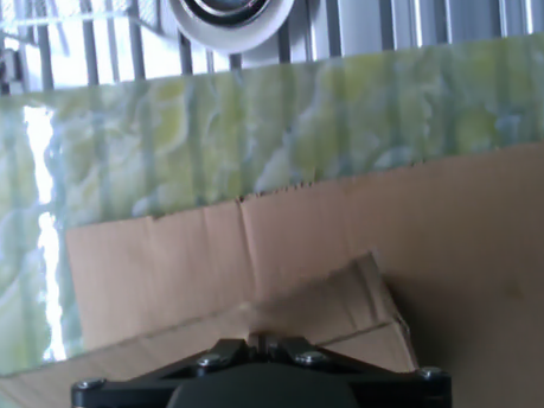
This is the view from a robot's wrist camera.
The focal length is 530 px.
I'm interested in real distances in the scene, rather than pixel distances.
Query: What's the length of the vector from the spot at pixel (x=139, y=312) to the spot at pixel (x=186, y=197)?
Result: about 9.7 cm
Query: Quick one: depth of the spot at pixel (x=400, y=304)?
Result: about 39.3 cm
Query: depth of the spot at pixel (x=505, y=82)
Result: about 38.2 cm
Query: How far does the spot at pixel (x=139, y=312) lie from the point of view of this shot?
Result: about 42.1 cm
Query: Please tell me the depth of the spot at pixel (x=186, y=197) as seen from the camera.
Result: about 41.9 cm
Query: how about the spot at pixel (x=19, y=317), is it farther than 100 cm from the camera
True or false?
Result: false
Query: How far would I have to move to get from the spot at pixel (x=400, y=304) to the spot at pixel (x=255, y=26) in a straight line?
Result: about 22.8 cm
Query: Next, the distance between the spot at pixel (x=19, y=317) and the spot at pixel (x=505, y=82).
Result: about 42.0 cm
